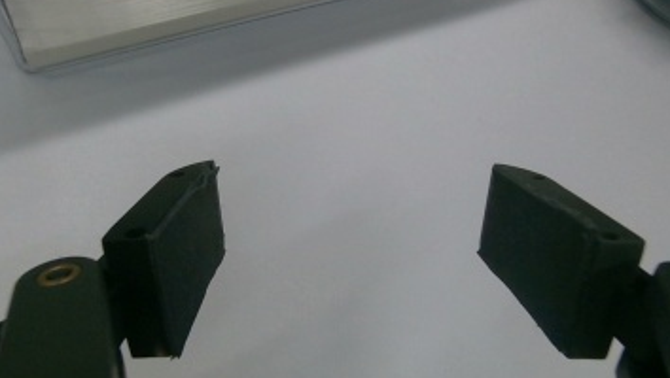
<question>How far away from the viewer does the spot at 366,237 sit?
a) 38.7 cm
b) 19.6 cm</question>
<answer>b</answer>
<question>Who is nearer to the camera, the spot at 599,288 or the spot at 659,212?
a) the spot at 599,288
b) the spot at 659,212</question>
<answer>a</answer>
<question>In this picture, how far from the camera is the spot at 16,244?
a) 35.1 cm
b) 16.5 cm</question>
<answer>b</answer>
